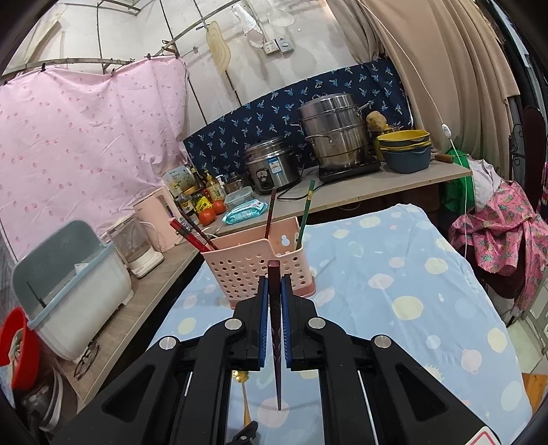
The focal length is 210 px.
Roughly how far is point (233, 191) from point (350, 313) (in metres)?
1.070

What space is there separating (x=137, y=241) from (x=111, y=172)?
37.6 centimetres

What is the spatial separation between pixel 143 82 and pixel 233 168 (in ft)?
2.863

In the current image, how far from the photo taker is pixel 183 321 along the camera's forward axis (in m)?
0.438

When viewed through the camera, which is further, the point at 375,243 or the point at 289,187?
the point at 289,187

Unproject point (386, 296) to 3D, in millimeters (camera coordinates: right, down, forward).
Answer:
(192, 114, 318)

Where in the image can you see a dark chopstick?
(275, 329)

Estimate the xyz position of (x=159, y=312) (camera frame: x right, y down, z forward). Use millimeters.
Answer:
(-342, 244, 527)

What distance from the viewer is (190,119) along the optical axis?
1309 millimetres

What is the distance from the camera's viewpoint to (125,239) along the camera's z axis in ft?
2.341

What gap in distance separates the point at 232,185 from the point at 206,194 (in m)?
0.176

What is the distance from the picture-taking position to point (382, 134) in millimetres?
865

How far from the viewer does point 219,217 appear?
1.047 m

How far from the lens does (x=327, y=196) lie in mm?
766

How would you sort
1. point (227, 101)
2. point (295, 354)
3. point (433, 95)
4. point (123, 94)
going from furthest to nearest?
point (227, 101) > point (123, 94) > point (433, 95) > point (295, 354)

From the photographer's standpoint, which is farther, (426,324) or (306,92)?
(306,92)

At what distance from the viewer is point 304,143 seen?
119.1 cm

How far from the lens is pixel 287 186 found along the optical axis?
1.046 meters

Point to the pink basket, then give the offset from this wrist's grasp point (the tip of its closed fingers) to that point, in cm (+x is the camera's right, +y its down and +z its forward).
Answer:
[253, 264], offset (-3.9, 2.4, 24.3)
